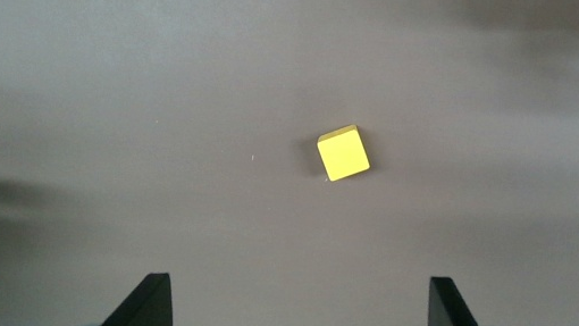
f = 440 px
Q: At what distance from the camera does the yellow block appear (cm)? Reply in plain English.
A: Around 50.9 centimeters.
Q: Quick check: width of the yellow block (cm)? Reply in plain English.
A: 4.9 centimeters
